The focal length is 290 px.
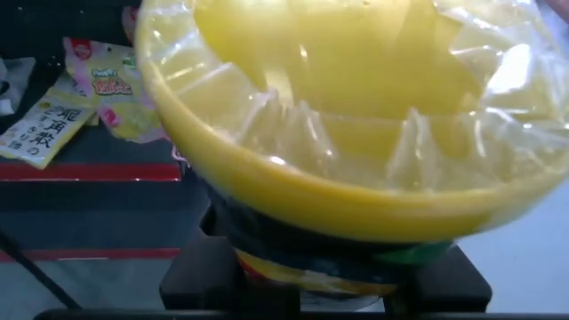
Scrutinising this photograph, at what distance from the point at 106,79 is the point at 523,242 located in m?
1.589

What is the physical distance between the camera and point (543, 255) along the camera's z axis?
1.210m

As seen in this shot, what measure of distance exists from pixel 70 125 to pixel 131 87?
7.79 inches

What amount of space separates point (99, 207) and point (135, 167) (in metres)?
0.466

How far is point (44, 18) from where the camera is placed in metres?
0.655

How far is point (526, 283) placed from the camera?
1139 millimetres

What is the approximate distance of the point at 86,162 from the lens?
0.619 m

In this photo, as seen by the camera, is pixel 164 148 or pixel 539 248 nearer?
pixel 164 148

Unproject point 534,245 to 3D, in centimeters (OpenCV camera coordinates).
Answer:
(106.0, 35.4, 123.0)

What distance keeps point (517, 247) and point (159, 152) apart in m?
1.427

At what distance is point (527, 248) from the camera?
1.220 metres

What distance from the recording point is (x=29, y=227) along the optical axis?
91.9cm

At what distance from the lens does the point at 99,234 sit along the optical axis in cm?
92.5

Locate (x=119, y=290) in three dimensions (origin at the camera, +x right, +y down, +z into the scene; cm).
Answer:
(-52.0, 41.3, 94.2)

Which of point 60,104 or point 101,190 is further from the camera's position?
point 101,190

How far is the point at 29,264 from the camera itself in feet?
3.047

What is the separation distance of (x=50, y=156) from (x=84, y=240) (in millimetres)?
436

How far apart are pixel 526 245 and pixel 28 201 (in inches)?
74.17

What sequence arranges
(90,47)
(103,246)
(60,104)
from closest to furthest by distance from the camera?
1. (90,47)
2. (60,104)
3. (103,246)

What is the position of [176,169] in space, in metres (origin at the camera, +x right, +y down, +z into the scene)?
(-0.228, 0.018, 0.636)

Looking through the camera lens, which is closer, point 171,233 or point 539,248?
point 171,233

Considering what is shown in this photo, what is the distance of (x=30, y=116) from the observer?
63.7cm

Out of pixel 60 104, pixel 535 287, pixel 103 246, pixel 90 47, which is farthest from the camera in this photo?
pixel 535 287
